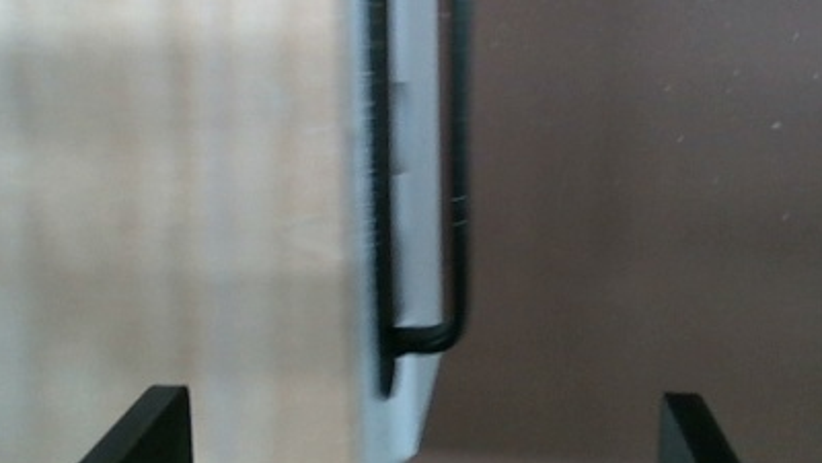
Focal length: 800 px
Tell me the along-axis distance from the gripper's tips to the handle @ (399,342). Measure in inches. 5.2 inches
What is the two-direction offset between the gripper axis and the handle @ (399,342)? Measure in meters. Left by 0.019 meters, down by 0.026 meters
